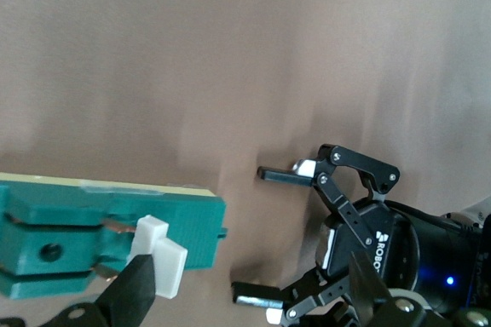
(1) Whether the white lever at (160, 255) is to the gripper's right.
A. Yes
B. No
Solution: B. No
